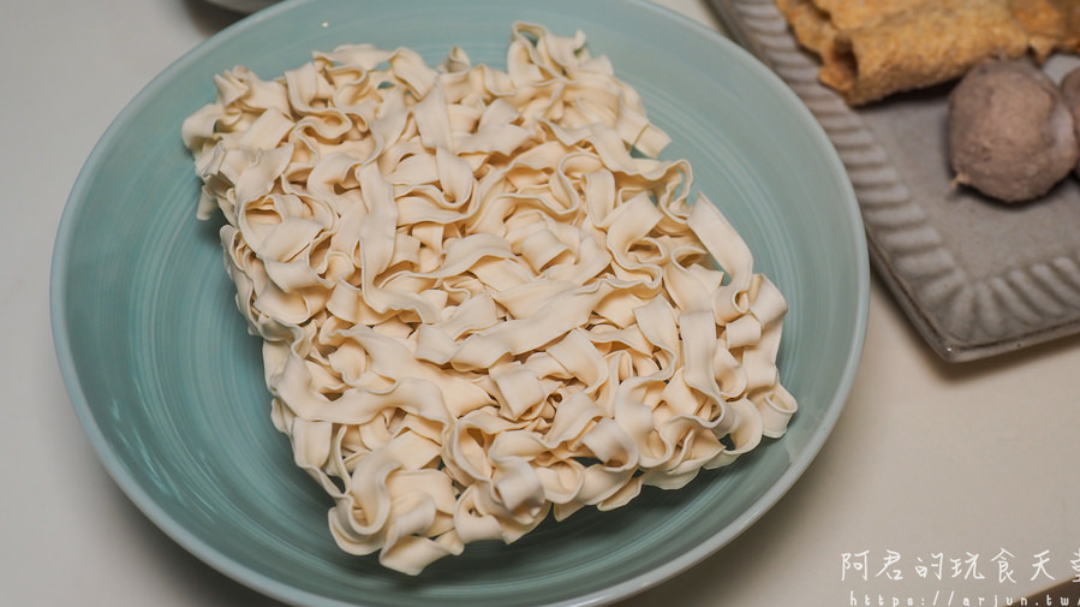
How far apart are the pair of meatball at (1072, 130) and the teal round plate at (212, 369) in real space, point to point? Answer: 9.6 in
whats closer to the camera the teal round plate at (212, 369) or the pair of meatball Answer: the teal round plate
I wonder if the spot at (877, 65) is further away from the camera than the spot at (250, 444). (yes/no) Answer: yes
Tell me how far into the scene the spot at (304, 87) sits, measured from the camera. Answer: 14.2 in
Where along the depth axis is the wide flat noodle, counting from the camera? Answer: 13.5 in
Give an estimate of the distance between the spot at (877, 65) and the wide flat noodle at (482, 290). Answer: 5.5 in
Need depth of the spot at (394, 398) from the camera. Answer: 12.5 in
